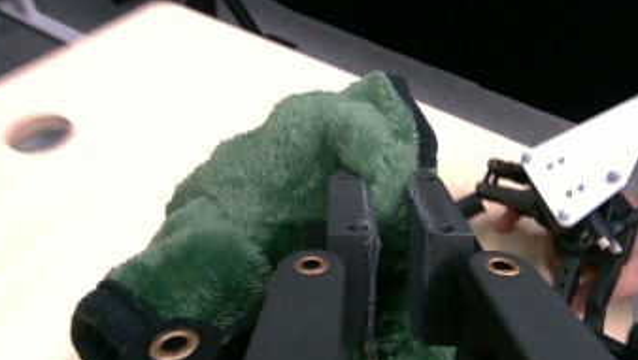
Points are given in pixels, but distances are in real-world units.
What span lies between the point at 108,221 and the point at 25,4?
1.648 m

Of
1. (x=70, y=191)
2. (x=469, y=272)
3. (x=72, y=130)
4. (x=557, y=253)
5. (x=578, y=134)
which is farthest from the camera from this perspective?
(x=72, y=130)

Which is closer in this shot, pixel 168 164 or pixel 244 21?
pixel 168 164

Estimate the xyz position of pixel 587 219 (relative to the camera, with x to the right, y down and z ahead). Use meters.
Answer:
(0.157, 0.023, 0.228)

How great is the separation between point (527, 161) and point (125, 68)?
0.404 m

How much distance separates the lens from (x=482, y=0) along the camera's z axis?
1097 millimetres

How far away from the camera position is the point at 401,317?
3.85 inches

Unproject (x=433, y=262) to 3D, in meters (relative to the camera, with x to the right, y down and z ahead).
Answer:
(0.022, 0.016, 0.077)

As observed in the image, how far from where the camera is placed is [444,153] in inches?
16.31

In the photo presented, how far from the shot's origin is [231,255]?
97mm

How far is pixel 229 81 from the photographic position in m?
0.451

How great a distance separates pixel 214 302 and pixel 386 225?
0.142 feet

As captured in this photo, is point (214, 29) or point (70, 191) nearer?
point (70, 191)

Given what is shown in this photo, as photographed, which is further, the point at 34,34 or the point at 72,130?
the point at 34,34

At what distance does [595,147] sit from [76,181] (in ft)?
1.238

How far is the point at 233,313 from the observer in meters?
0.095

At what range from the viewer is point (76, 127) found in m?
0.386

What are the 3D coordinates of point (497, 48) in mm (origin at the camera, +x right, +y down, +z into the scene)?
(519, -384, 1152)

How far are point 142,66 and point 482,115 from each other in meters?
1.302

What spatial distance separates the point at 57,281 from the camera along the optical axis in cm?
29.2

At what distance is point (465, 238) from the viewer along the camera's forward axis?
2.96 inches

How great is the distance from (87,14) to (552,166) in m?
1.899

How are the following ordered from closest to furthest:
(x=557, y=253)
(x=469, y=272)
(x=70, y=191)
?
(x=469, y=272)
(x=557, y=253)
(x=70, y=191)
